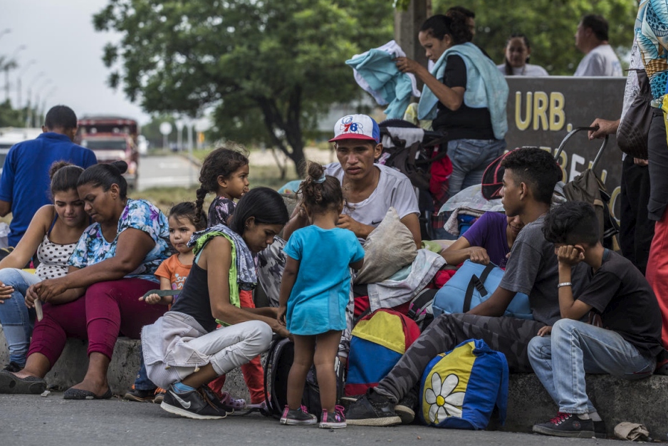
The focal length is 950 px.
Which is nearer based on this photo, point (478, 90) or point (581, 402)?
point (581, 402)

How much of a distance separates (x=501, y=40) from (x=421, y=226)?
68.3 feet

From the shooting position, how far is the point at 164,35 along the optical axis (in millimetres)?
28950

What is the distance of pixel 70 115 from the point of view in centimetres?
793

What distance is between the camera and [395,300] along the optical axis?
18.3 ft

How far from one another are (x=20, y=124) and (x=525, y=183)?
2800 inches

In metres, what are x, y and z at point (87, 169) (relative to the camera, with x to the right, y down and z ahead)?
(-1.58, -0.34, 6.09)

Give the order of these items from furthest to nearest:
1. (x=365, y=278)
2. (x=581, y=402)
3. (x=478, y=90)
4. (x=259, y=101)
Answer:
1. (x=259, y=101)
2. (x=478, y=90)
3. (x=365, y=278)
4. (x=581, y=402)

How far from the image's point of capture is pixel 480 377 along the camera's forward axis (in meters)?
4.78

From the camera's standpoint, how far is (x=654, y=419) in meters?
4.74

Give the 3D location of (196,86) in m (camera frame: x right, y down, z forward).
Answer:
(-4.29, -4.27, 29.74)

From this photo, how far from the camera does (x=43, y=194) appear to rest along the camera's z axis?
762 cm

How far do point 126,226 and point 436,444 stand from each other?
101 inches

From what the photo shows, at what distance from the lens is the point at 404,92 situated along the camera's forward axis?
310 inches

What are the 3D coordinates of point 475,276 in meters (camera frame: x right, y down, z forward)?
(0.80, 0.30, 5.35)

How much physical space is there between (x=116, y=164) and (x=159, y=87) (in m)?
24.4

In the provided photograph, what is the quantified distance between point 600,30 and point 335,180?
17.3 ft

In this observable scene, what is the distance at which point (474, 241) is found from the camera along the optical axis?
581cm

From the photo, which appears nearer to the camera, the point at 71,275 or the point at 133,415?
the point at 133,415

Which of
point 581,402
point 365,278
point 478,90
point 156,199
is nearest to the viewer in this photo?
point 581,402

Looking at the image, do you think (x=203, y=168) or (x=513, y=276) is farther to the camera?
(x=203, y=168)

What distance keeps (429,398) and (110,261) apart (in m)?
2.20

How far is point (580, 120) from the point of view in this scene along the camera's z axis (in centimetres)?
846
